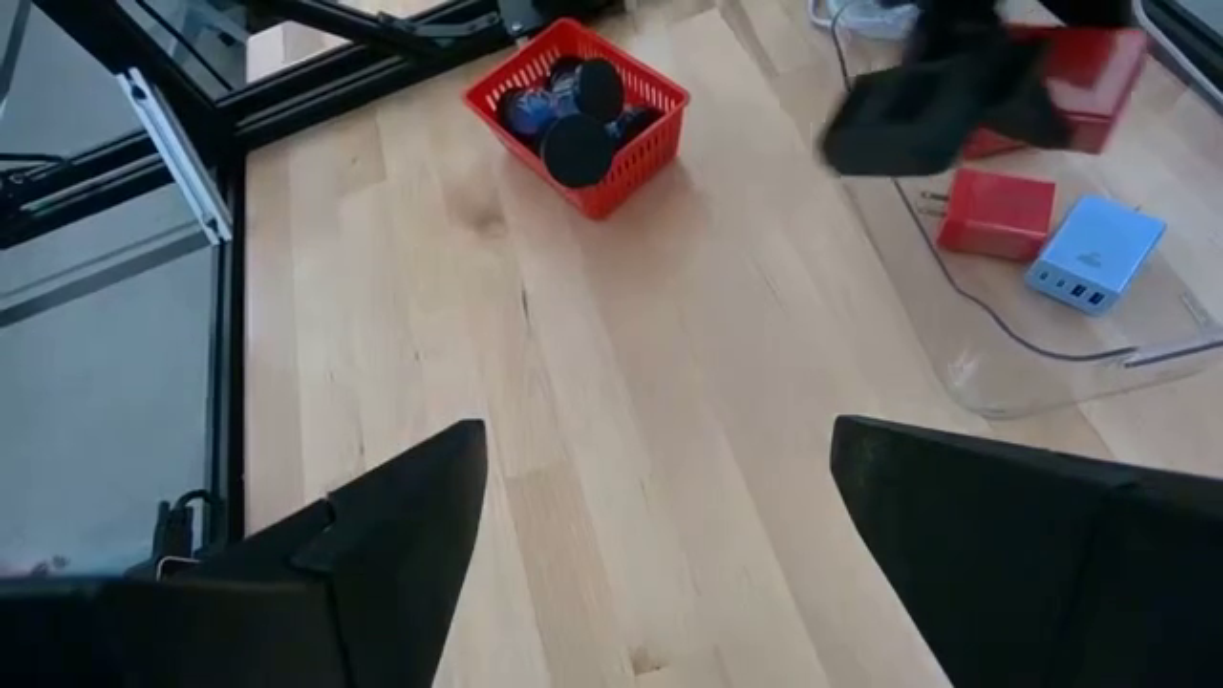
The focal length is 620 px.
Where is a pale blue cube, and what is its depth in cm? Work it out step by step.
Position in the image: (1097, 249)
Opposite edges: (1062, 302), (1126, 207)
Size in the image = √((1126 - 1062)² + (302 - 207)²) = 115 px
True size ≈ 6.5 cm
Depth = focal length × true size / size in the image = 620 × 6.5 / 115 = 35.0 cm
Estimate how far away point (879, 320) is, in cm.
39.2
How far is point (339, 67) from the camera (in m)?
0.603
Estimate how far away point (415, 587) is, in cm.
7.7
